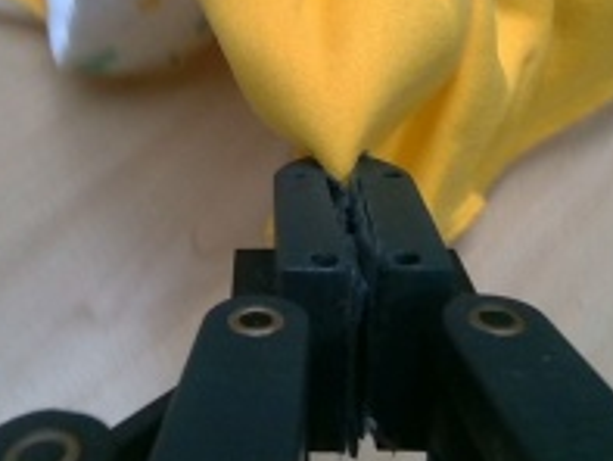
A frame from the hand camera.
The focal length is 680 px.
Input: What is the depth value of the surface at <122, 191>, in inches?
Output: 8 in.
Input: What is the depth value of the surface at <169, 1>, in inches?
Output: 7 in.
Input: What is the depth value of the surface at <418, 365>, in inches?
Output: 3 in.
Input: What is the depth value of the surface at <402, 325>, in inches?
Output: 3 in.
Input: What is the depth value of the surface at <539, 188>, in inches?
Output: 9 in.
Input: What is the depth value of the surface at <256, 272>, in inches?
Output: 4 in.
